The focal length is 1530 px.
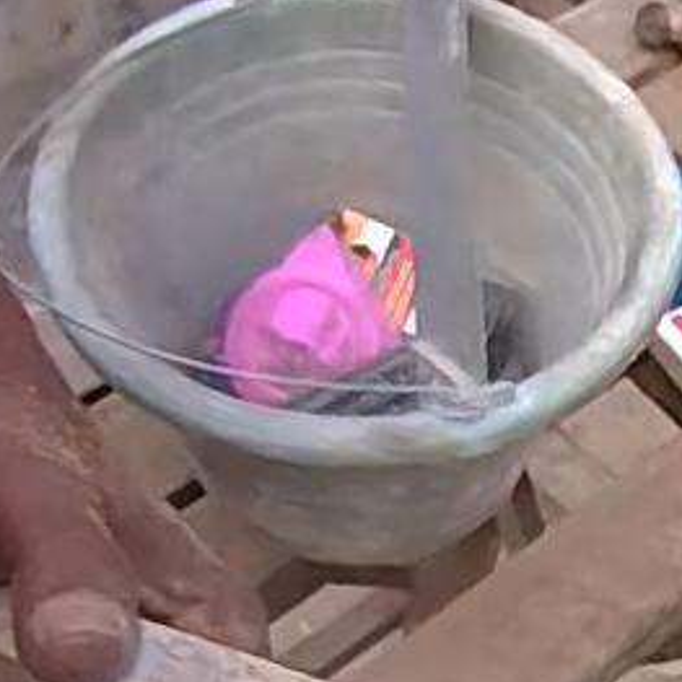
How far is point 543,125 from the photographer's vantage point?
2.143 ft

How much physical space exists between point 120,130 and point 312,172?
0.10 meters

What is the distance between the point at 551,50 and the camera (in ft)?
2.11

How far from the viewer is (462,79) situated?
0.67 meters

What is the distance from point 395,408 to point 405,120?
8.12 inches

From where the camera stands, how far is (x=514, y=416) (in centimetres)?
52.9

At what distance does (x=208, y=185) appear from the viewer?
680mm

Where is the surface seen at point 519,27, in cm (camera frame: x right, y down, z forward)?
(7.6, -13.2, 64.9)

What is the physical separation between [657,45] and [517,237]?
0.817 ft

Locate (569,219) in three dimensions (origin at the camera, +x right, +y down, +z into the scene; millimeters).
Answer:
(98, -52, 651)

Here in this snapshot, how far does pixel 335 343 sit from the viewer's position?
665mm

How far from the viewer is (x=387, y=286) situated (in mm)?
700

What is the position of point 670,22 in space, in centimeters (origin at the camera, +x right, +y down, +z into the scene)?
(18.7, -18.1, 86.8)

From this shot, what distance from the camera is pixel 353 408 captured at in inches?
20.91

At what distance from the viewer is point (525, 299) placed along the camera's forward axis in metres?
0.69
